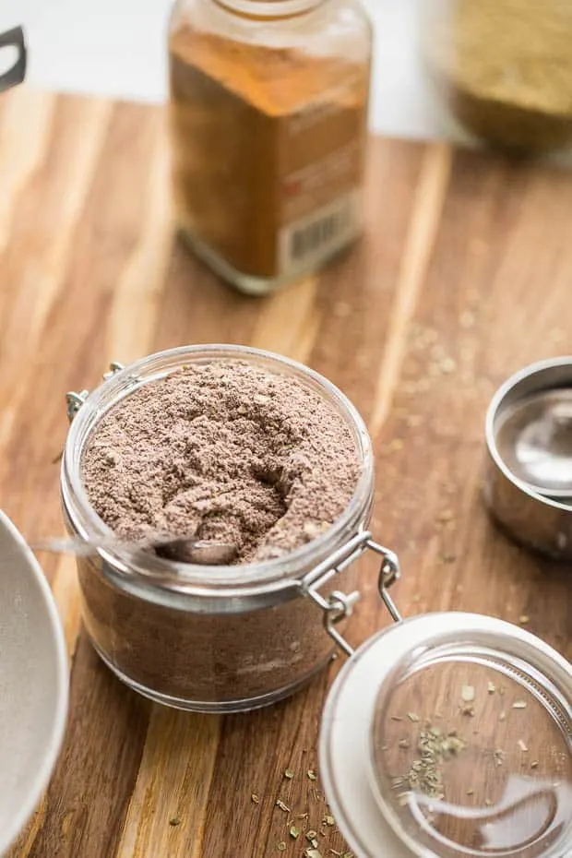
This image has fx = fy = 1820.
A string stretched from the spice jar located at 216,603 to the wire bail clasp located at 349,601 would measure 1.3 in.
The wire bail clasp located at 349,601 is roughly 1.0 in across.
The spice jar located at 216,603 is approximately 3.1 in in width.
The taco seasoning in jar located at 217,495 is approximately 3.1 in in width.
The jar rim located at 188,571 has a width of 3.1 in.
